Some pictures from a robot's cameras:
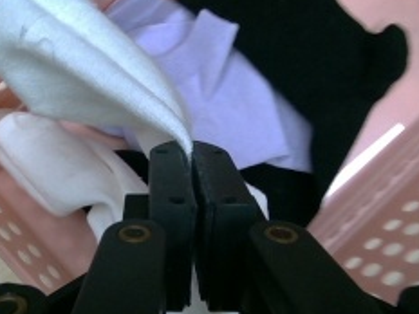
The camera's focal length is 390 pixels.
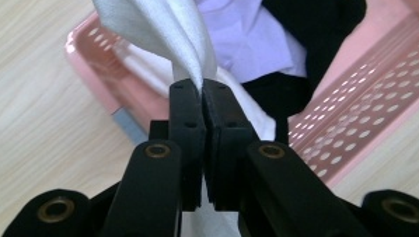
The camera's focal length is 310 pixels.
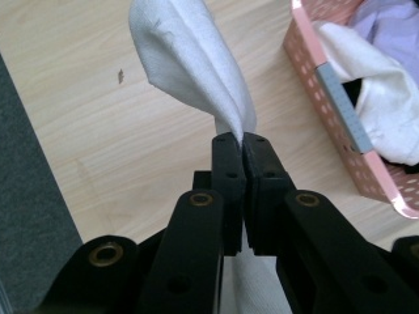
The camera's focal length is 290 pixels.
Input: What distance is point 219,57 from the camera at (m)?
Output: 0.128
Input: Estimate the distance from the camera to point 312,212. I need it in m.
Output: 0.070
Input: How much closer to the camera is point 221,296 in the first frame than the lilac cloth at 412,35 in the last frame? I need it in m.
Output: 0.204
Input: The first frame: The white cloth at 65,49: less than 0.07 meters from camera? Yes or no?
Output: No
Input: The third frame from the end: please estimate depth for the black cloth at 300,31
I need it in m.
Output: 0.231
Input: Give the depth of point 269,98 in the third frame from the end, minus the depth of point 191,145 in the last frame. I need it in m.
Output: -0.085
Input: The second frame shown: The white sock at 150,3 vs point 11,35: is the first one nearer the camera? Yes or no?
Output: Yes
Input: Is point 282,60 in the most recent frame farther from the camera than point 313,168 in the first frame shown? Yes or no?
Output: Yes
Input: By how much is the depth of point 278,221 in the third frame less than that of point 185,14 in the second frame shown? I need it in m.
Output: 0.044
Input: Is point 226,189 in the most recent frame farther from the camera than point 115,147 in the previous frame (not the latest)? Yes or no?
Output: No
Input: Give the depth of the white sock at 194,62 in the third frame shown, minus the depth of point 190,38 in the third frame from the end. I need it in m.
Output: -0.099
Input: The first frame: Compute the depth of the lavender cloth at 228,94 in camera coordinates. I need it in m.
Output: 0.223
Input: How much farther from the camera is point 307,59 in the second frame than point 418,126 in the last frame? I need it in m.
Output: 0.049
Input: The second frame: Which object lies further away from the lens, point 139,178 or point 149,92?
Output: point 149,92
